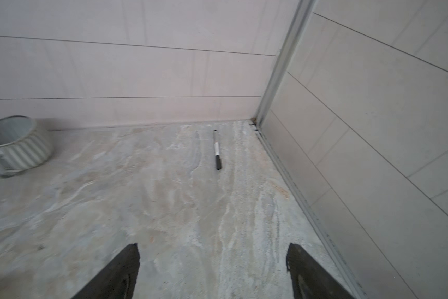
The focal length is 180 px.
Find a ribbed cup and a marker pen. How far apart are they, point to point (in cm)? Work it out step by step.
Ribbed cup: pixel (13, 144), depth ≈ 34.5 cm
Marker pen: pixel (216, 151), depth ≈ 48.7 cm
Difference across the image ≈ 40.4 cm
Depth difference = 48.7 - 34.5 = 14.2 cm
Total distance = sqrt(difference across the image^2 + depth difference^2) = sqrt(40.4^2 + 14.2^2) = 42.8 cm
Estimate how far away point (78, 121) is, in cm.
48.6
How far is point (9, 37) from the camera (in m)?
0.34
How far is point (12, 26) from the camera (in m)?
0.33
